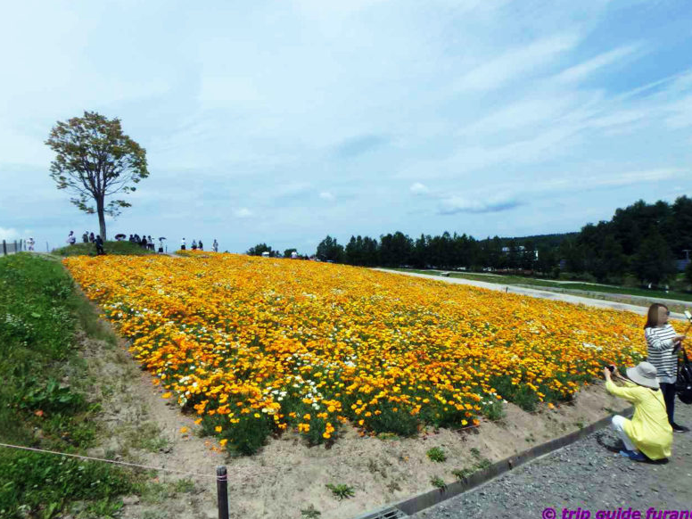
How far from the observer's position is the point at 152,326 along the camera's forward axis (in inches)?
367

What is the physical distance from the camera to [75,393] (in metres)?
6.03

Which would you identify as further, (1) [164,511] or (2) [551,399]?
(2) [551,399]

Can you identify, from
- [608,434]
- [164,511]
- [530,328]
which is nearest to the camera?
[164,511]

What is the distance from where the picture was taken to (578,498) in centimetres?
498

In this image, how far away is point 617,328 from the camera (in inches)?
519

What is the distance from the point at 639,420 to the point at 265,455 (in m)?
5.87

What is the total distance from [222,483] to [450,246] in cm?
7765

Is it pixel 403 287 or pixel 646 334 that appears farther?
pixel 403 287

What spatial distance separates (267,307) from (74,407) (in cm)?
643

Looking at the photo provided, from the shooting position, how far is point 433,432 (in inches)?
236

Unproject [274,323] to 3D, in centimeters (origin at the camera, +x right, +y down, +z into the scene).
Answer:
(-202, 181, 1044)

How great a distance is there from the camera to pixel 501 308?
50.1 ft

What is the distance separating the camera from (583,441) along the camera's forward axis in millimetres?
6524

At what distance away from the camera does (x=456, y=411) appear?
20.8 feet

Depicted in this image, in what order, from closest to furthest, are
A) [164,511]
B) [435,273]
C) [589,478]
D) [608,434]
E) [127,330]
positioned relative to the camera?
[164,511]
[589,478]
[608,434]
[127,330]
[435,273]

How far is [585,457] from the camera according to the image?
5.98 m

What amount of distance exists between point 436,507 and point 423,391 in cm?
233

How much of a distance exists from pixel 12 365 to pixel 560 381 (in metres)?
10.5

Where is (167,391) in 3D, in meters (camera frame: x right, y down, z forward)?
(-3.30, 2.45, 6.83)

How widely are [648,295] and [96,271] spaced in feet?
131

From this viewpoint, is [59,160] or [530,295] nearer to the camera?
[530,295]

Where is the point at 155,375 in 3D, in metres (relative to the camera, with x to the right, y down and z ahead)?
(-3.80, 2.33, 7.38)
